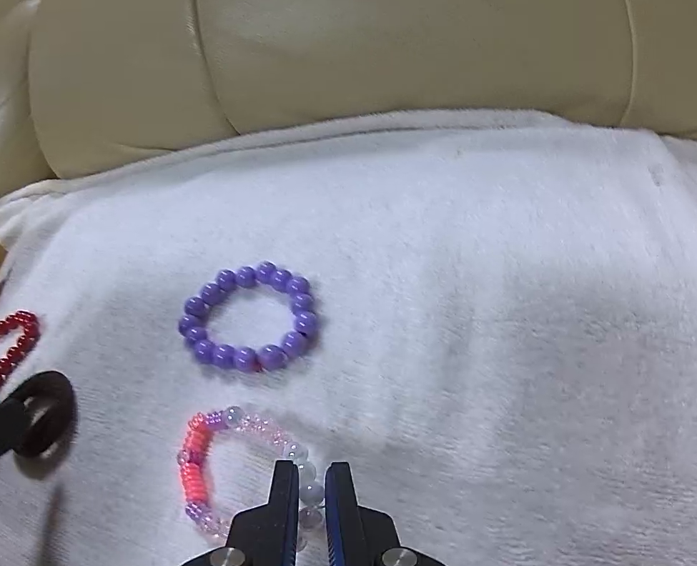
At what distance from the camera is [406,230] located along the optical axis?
0.199 m

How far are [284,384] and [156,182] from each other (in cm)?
20.5

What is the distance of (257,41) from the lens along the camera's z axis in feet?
0.825

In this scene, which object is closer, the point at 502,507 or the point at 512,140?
the point at 502,507

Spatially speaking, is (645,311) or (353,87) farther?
(353,87)

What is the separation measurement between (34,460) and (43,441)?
14 millimetres

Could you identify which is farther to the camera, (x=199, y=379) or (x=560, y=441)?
(x=199, y=379)

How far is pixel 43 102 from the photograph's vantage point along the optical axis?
329mm

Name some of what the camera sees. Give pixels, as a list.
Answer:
- purple bead bracelet (247, 316)

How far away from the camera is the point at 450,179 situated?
0.221 meters

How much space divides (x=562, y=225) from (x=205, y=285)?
164mm

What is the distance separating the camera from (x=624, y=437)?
119 millimetres

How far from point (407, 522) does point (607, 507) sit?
65 mm

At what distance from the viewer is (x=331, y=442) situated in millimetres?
139

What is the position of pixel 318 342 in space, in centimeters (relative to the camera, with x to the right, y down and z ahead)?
(-1.1, 2.3, 16.6)

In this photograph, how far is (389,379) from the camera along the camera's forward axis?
0.152 meters

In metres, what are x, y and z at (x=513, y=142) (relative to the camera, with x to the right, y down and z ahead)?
(0.096, -0.084, 0.236)

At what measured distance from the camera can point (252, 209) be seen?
0.766 feet
